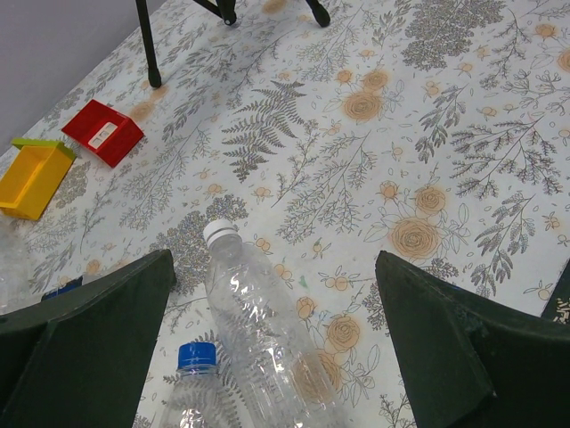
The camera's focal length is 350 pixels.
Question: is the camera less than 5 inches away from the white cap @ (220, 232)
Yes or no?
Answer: no

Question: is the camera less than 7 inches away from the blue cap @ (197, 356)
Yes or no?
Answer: no

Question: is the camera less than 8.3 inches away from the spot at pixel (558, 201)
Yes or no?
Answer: no

